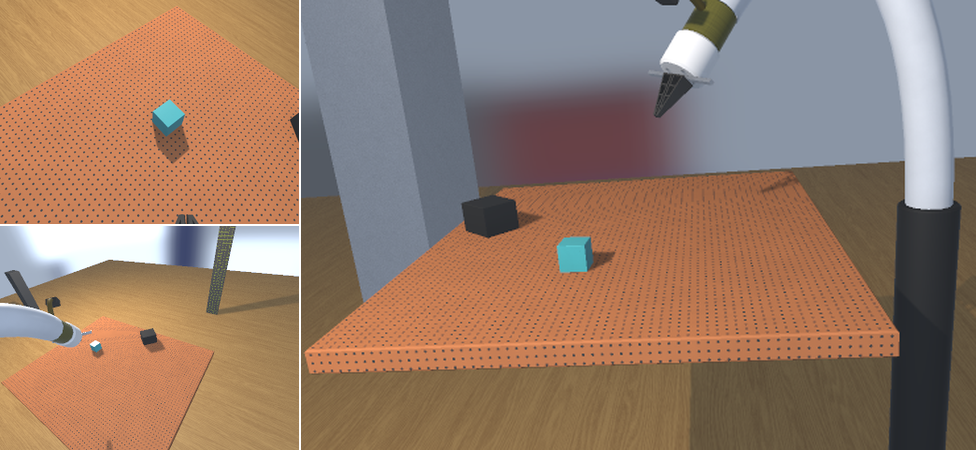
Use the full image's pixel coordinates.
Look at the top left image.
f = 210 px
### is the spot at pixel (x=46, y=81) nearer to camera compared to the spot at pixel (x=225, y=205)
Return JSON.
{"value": false}

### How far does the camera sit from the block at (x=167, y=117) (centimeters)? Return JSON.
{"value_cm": 34.2}

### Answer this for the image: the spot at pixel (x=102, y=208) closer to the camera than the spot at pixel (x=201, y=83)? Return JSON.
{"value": true}

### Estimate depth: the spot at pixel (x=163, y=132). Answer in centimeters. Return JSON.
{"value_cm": 36.6}

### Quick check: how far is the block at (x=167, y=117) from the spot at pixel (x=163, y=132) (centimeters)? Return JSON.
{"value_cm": 3.7}

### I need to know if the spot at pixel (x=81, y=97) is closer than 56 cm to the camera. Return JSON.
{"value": true}

